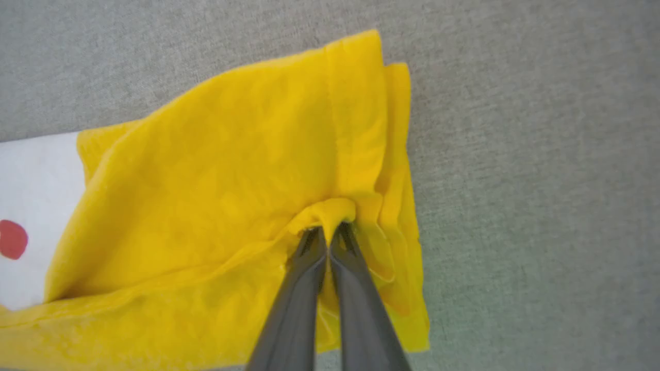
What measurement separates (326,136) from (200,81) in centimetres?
6.7

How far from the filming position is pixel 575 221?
0.09 meters

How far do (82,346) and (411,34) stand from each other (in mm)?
184

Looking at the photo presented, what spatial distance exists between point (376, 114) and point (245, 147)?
0.04m

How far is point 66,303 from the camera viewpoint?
9.7cm

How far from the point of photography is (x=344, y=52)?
0.08m

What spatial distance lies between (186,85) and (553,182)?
0.15 metres

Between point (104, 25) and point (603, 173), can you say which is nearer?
point (603, 173)

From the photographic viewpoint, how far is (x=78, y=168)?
121 mm

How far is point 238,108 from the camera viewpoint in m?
0.09

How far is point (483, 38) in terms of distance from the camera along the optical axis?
0.09 m

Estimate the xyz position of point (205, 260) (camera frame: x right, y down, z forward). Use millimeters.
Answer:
(-47, 29, 97)

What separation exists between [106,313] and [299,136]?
10.2cm

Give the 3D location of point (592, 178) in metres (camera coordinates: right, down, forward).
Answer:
(0.092, -0.002, 0.084)

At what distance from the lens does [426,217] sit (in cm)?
9.5

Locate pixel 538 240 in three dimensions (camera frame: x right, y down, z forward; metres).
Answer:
(0.075, 0.020, 0.088)

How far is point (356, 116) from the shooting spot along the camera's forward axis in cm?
8.1

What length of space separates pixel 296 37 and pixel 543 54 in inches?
3.60

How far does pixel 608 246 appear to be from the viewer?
84 millimetres

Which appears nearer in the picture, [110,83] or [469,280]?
[469,280]
